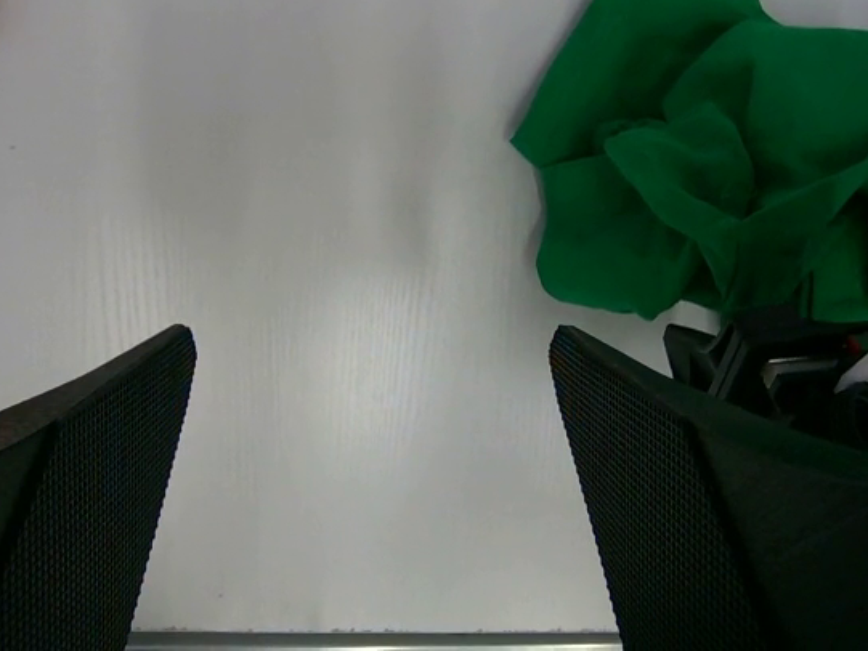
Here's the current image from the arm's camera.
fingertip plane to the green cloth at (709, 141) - 12.9 centimetres
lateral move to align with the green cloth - Right: 14.3 centimetres
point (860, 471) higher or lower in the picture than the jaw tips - Lower
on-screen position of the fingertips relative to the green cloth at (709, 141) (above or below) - Below
